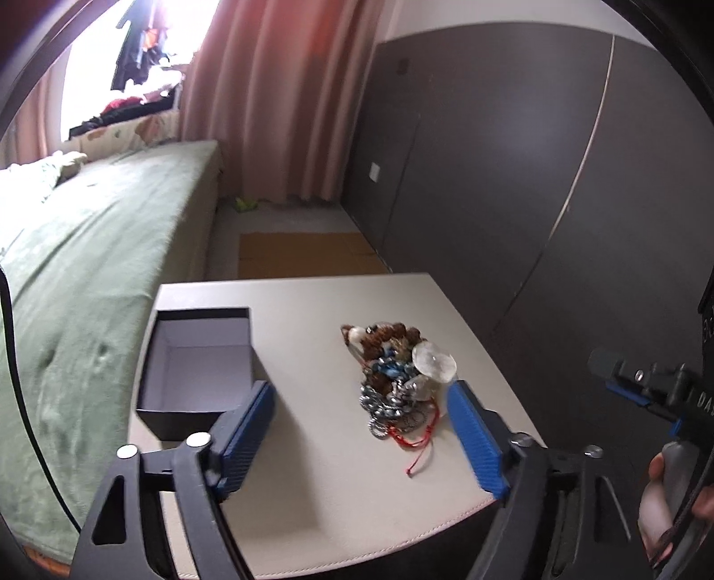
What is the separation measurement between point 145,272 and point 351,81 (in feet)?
4.77

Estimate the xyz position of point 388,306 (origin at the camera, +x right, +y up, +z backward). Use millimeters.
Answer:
(41, 5, -379)

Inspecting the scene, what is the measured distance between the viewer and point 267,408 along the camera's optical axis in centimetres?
9.4

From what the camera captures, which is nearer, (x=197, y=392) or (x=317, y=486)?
(x=317, y=486)

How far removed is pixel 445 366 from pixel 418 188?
2.880ft

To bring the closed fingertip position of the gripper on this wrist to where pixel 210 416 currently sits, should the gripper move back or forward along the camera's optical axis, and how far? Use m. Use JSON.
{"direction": "forward", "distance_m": 0.035}

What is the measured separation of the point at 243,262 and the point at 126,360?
932 millimetres

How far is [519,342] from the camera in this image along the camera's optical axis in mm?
630

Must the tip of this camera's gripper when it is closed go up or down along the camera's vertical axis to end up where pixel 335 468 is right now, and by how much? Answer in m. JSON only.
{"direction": "down", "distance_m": 0.099}

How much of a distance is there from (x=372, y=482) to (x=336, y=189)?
5.505ft

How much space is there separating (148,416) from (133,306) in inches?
8.28

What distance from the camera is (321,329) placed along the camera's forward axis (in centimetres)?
32.3

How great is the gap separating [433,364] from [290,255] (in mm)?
1025

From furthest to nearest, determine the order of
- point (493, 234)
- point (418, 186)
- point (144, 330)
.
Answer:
point (418, 186) → point (493, 234) → point (144, 330)

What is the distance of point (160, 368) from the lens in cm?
20.8

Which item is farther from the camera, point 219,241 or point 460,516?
point 219,241

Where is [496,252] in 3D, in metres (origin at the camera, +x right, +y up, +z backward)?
(0.376, 0.158, -0.681)

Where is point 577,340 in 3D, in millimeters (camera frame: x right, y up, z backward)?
(485, -68, -469)

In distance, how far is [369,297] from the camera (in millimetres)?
384

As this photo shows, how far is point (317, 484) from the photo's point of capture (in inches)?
7.49

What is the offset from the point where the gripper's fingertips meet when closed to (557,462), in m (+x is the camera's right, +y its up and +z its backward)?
(0.060, -0.011, 0.074)

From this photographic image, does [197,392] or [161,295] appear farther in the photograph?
[161,295]

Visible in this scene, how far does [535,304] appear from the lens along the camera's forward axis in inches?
22.74

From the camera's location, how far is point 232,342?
265mm

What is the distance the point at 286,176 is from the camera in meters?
1.39

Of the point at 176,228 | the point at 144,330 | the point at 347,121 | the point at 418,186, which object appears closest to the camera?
the point at 144,330

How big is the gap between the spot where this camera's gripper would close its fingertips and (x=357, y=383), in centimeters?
15.3
